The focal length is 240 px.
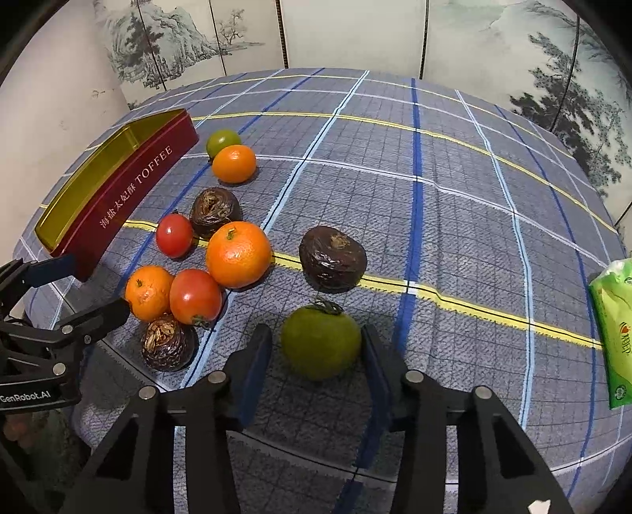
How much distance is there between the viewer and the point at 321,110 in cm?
27.7

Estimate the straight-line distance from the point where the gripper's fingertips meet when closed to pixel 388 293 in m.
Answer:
0.05

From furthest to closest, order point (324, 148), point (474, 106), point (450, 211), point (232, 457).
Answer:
point (474, 106) → point (324, 148) → point (450, 211) → point (232, 457)

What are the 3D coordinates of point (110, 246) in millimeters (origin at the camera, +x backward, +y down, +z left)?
(-180, -22, 205)

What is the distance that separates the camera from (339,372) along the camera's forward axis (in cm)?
10.3

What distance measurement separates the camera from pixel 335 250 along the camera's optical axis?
0.418ft

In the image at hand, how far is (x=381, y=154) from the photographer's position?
0.698 feet

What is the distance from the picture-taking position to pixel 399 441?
3.72 inches

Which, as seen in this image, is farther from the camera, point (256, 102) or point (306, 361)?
point (256, 102)

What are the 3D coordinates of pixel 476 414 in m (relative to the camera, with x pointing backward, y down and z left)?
(-0.054, 0.046, -0.051)

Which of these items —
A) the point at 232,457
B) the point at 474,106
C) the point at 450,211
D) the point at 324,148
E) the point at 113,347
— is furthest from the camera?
the point at 474,106

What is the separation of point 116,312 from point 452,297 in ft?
0.67

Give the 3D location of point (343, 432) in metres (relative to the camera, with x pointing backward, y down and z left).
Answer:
(-0.101, 0.082, -0.014)

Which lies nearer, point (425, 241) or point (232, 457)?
point (232, 457)

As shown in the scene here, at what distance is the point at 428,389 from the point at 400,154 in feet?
0.72

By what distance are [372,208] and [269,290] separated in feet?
0.32

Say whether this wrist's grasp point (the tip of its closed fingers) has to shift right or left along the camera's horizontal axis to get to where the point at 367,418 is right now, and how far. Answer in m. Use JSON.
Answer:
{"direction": "right", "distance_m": 0.026}

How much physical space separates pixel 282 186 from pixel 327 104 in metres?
0.19

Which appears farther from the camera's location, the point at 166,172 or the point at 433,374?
the point at 166,172

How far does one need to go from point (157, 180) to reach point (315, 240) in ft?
0.72

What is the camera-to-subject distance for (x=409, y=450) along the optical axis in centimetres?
4.7

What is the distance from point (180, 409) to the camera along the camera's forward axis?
0.06m

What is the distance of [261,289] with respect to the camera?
14.7 centimetres

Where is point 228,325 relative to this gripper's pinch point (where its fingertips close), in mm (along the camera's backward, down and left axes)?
(-6, -3, 52)

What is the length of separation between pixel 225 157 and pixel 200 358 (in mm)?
157

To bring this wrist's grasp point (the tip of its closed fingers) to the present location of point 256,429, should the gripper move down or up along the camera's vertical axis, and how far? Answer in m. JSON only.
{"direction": "down", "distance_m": 0.047}

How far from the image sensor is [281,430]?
103mm
